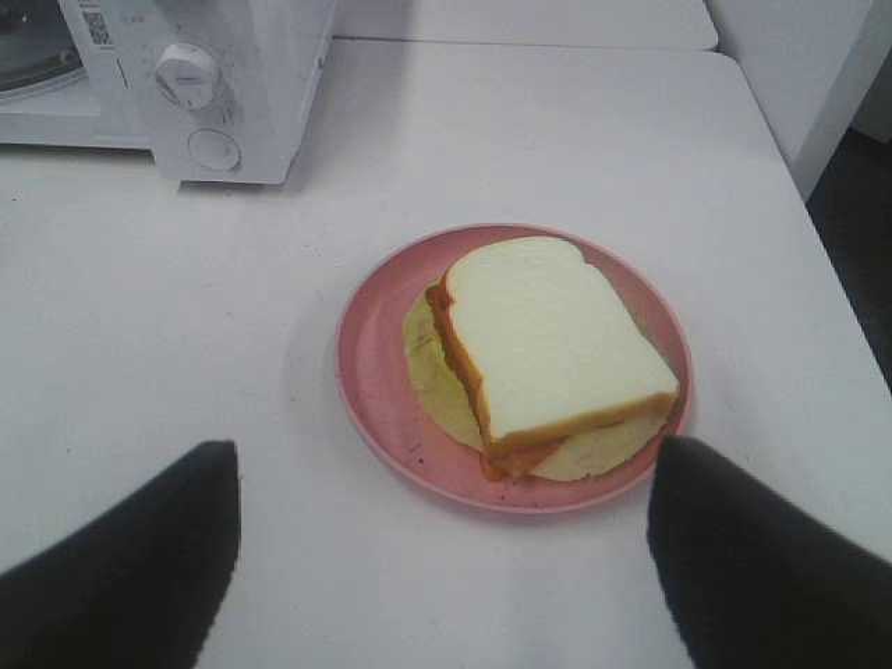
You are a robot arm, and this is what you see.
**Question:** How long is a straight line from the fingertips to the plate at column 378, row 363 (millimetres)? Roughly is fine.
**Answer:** roughly 307 millimeters

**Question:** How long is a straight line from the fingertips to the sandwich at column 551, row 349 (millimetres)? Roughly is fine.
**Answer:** roughly 260 millimeters

